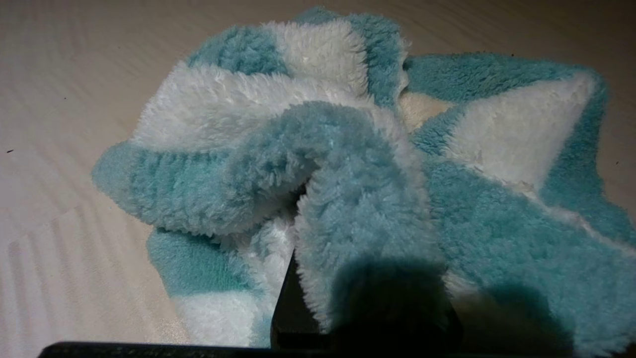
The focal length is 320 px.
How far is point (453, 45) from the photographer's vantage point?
25.4 cm

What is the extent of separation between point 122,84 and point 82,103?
2.8 cm

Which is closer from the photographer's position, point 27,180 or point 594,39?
point 27,180

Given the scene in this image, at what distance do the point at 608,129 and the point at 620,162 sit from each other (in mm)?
27

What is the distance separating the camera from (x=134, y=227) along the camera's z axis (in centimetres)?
17.0

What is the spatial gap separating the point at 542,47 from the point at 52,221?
0.355m

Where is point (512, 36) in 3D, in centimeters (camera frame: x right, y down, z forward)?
(15.8, -12.0, 26.1)

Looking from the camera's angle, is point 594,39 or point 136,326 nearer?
point 136,326

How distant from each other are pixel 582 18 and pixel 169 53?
0.344 meters

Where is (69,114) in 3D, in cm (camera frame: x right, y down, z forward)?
(-16.5, -4.6, 21.1)

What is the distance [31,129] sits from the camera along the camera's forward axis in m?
0.204

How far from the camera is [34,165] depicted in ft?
0.621

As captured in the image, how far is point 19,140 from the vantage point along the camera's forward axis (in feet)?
0.652

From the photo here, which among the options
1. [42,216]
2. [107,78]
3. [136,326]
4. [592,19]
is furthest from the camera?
[592,19]

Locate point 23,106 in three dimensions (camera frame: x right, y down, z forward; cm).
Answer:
(-19.9, -5.2, 21.4)

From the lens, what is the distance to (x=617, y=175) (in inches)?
7.35

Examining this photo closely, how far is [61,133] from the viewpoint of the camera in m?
0.203

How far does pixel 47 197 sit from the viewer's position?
17.8 centimetres

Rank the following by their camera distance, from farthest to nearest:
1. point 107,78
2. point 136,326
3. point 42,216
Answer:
point 107,78 → point 42,216 → point 136,326

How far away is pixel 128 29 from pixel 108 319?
0.747ft

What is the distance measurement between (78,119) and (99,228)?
87 millimetres

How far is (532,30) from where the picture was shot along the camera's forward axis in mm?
266

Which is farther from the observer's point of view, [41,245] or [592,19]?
[592,19]
